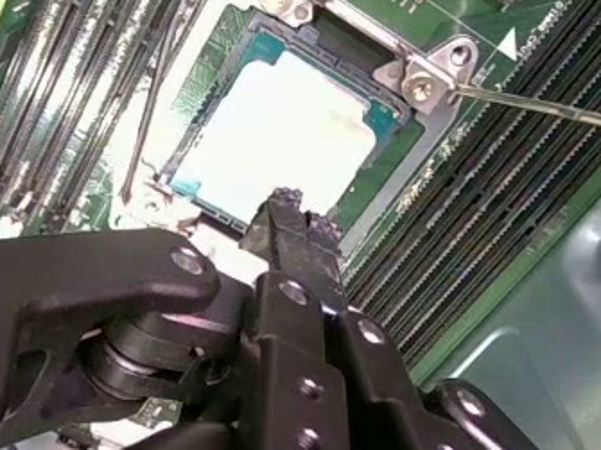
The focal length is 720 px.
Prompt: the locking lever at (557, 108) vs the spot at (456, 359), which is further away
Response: Of the locking lever at (557, 108) and the spot at (456, 359), the one with the larger depth is the spot at (456, 359).

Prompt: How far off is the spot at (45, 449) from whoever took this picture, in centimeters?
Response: Measured from the camera, the spot at (45, 449) is 28.1 centimetres away.

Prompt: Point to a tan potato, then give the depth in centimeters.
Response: The camera can't see the tan potato from here.

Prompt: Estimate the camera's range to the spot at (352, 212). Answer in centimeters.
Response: In camera coordinates, the spot at (352, 212) has a depth of 22.2 centimetres.

